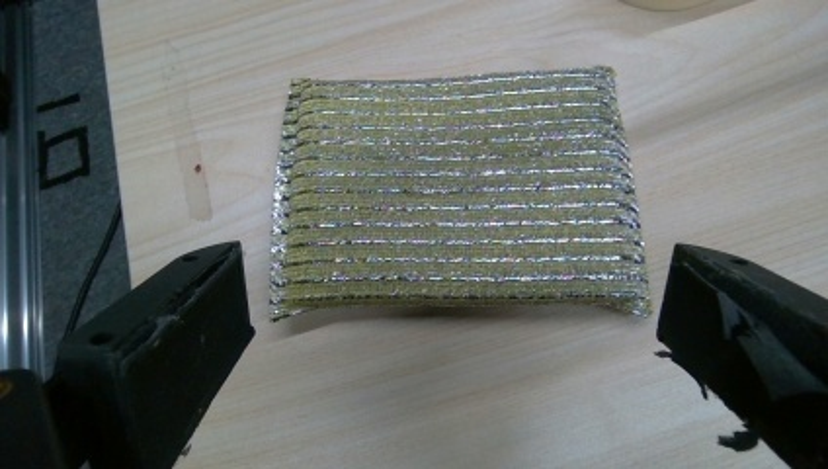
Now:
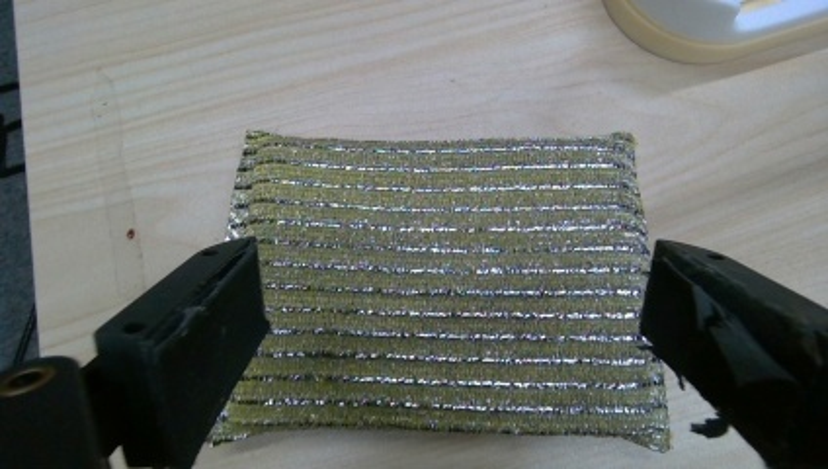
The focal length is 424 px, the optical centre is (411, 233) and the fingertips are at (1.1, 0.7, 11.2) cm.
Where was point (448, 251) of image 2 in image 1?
[460, 159]
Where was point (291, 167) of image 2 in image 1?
[331, 101]
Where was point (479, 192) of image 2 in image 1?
[484, 113]
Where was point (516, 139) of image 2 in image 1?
[513, 72]
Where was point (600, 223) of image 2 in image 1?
[584, 133]
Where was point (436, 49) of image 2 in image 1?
[445, 9]
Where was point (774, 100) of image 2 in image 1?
[735, 37]
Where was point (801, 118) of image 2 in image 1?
[760, 50]
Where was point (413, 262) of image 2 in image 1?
[431, 169]
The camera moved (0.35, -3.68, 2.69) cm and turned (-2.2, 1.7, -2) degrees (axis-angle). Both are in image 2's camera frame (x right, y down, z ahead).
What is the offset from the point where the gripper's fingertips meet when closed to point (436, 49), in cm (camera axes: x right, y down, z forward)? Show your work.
In image 1: (445, 9)
Lens distortion: small
Without the rotation = (445, 9) rotated by (2.2, -1.7, 2) degrees = (441, -11)
Disparity in y = -11 − 49 = -60 px
Pixels from centre = -11 − 233 = -244 px
Depth = (focal length × move down − pixels from centre × move ahead) / disparity = (424 × (-3.68) − (-244) × 2.69) / (-60) = (-1560.32 − (-656.36)) / (-60) = -903.96 / (-60) = 15.1 cm
Right of the camera = (x − centre x) × depth / focal length = (436 − 411) × 15.1 / 424 = 0.9 cm
Down from the camera = (y − centre y) × depth / focal length = (49 − 233) × 15.1 / 424 = -6.6 cm
From the fingertips = (right, down, depth) − fingertips = (0.9, -6.6, 15.1) − (1.1, 0.7, 11.2) = (-0.2, -7.3, 3.9) cm
Would the fingertips close on that exact spot? no
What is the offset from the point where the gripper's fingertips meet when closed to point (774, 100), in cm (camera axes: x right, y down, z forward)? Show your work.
In image 1: (735, 37)
Lens distortion: small
Without the rotation = (735, 37) rotated by (2.2, -1.7, 2) degrees = (728, 33)
Disparity in y = 33 − 100 = -67 px
Pixels from centre = 33 − 233 = -200 px
Depth = (focal length × move down − pixels from centre × move ahead) / disparity = (424 × (-3.68) − (-200) × 2.69) / (-67) = (-1560.32 − (-538)) / (-67) = -1022.32 / (-67) = 15.3 cm
Right of the camera = (x − centre x) × depth / focal length = (774 − 411) × 15.3 / 424 = 13.1 cm
Down from the camera = (y − centre y) × depth / focal length = (100 − 233) × 15.3 / 424 = -4.8 cm
From the fingertips = (right, down, depth) − fingertips = (13.1, -4.8, 15.3) − (1.1, 0.7, 11.2) = (12.0, -5.5, 4.1) cm
Would the fingertips close on that exact spot? no
